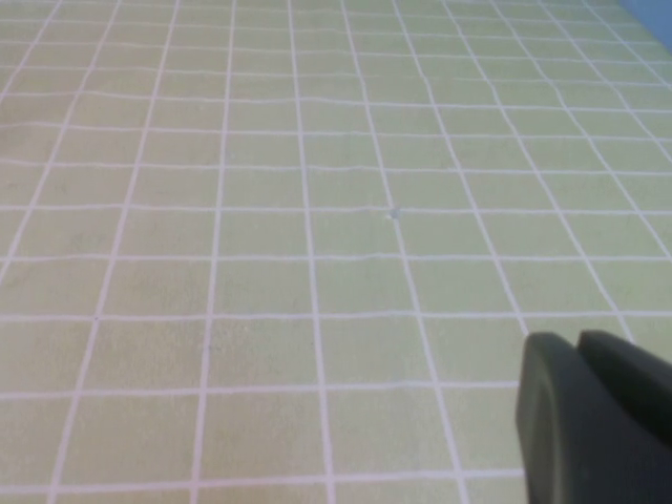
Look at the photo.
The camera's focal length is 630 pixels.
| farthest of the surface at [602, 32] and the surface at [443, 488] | the surface at [602, 32] |
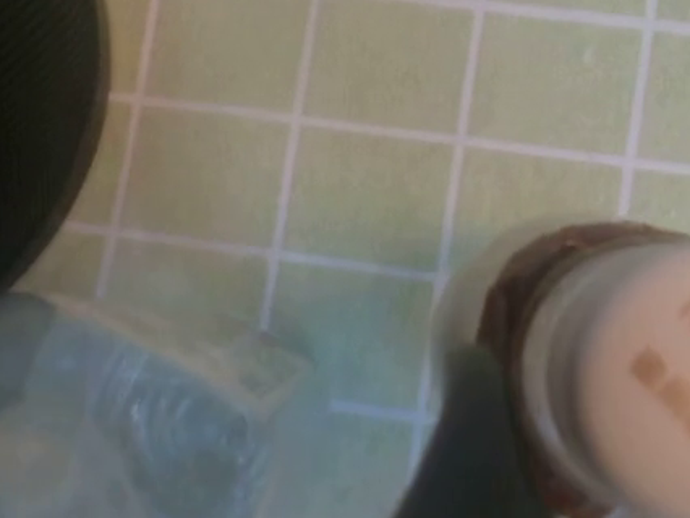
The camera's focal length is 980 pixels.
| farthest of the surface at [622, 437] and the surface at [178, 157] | the surface at [178, 157] |
